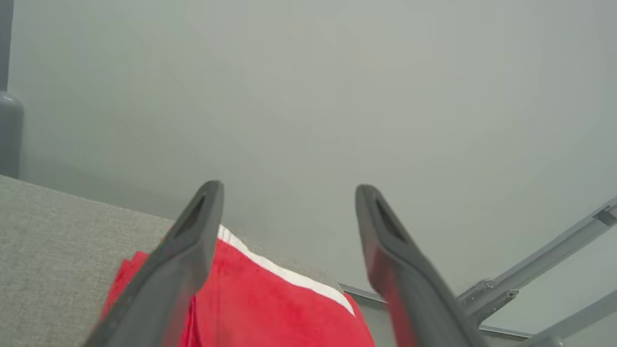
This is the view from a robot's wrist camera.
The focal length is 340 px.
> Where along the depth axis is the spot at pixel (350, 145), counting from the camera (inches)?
It's about 21.4 in away.
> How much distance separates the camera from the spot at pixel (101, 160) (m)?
That's 0.500 m.
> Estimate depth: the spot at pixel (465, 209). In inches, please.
About 26.5 in.
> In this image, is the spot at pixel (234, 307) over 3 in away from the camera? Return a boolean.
True
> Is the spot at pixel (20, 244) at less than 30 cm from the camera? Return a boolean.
True
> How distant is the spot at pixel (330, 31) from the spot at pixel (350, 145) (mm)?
I'd say 181 mm.
